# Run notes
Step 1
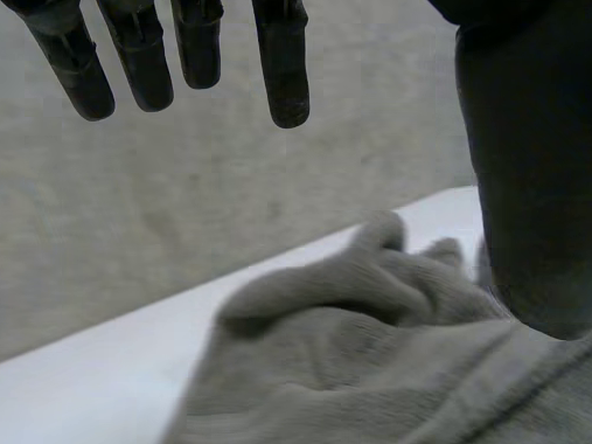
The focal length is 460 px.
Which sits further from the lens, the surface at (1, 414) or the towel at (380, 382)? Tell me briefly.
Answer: Farther: the surface at (1, 414)
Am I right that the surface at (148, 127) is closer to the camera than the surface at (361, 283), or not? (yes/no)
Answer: no
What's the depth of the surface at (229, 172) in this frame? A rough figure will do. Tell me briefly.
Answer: Roughly 0.67 m.
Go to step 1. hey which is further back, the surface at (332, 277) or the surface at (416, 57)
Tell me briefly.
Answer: Probably the surface at (416, 57).
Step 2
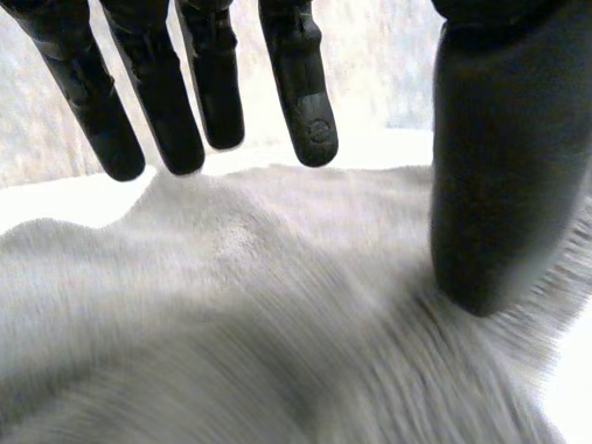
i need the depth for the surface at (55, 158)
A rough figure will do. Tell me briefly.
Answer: 0.56 m or so.
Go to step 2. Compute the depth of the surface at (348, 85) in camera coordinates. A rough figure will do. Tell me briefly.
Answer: Looks like 0.89 m.
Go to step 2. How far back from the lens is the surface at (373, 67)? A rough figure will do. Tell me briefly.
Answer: Roughly 0.93 m from the viewpoint.
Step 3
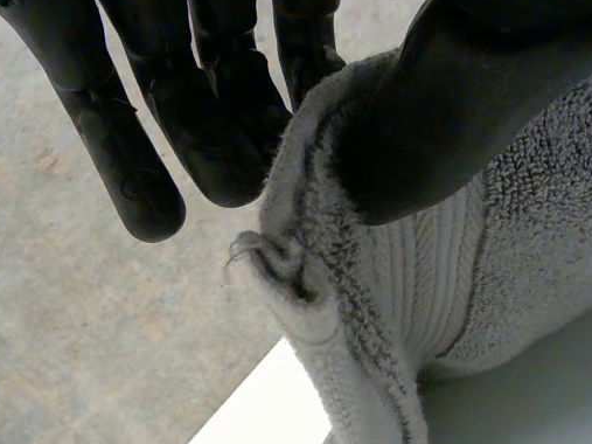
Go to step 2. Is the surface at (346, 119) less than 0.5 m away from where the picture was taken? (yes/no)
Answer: no
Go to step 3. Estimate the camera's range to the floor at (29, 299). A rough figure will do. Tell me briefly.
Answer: Roughly 0.58 m.
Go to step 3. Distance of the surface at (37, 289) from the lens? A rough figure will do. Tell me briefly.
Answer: Approximately 0.58 m.
